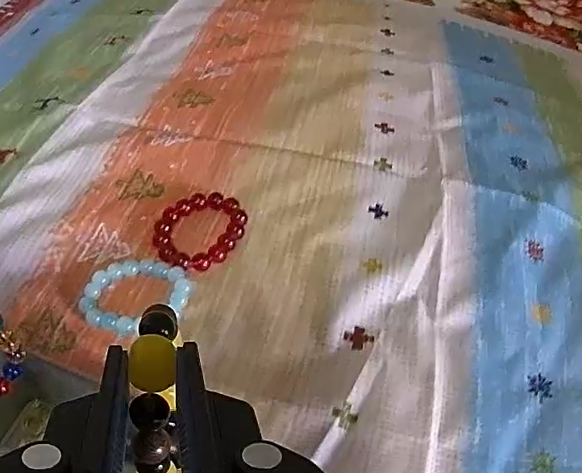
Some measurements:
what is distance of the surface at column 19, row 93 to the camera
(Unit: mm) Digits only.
464
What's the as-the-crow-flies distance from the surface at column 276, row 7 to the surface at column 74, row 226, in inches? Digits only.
18.0
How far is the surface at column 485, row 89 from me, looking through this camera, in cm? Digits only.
55.1
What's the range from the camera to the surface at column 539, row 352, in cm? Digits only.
32.0
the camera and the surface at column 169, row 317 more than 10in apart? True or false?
False
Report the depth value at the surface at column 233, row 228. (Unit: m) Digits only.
0.363
